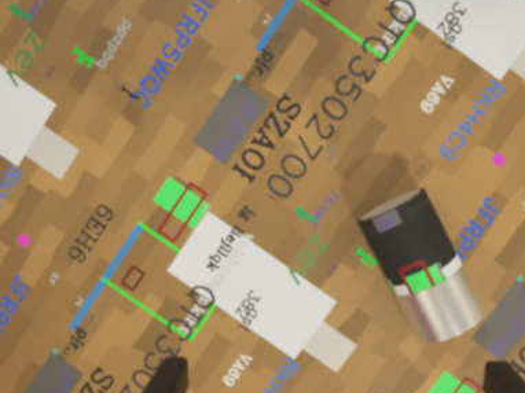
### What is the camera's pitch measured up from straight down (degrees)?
8

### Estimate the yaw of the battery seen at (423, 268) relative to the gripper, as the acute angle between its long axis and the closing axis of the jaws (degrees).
61

